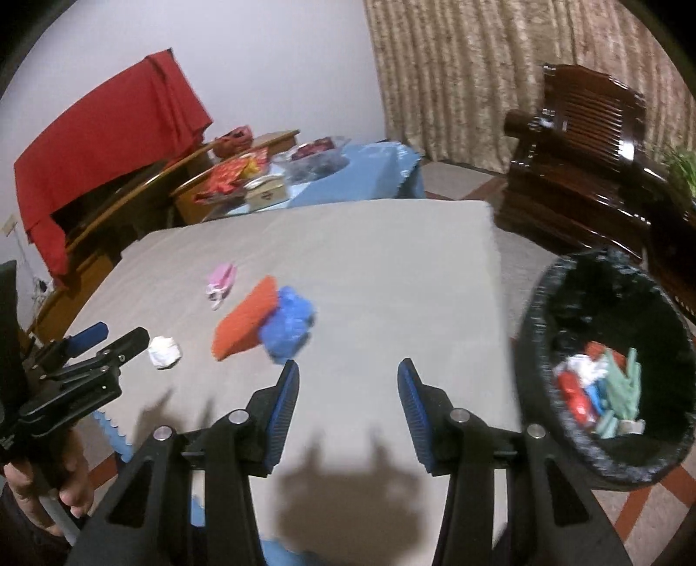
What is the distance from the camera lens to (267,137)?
4.682 ft

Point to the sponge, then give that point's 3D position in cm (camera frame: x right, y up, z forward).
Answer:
(246, 320), at (-13.1, -3.0, 32.5)

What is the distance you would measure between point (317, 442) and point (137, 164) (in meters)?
1.540

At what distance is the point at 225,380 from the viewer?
1.037ft

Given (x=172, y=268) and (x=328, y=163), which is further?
(x=328, y=163)

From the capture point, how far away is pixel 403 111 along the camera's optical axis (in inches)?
79.35

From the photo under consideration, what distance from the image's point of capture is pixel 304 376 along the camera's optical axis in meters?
0.301

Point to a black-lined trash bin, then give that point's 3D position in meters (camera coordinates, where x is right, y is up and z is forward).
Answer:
(540,305), at (0.227, -0.010, 0.258)

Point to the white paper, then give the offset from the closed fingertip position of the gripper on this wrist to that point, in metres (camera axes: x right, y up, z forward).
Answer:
[164,352], offset (-0.285, -0.048, 0.206)

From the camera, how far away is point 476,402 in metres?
0.234

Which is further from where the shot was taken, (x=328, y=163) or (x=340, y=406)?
(x=328, y=163)

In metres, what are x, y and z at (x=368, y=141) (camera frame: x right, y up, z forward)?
(0.189, 1.497, 2.257)

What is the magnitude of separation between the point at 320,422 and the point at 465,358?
17.1 centimetres

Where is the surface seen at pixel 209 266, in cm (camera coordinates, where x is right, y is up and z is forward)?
(-31.1, 7.0, 54.1)

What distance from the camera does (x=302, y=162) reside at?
72.1 cm

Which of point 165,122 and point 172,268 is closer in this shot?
point 172,268

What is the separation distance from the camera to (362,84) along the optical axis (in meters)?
1.869

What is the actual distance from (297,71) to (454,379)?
2.252 meters

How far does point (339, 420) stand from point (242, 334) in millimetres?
166

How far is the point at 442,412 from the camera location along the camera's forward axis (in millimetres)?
81

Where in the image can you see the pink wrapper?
(222, 279)

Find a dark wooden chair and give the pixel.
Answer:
(579,144)

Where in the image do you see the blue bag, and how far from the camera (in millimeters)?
[288,325], 310 millimeters
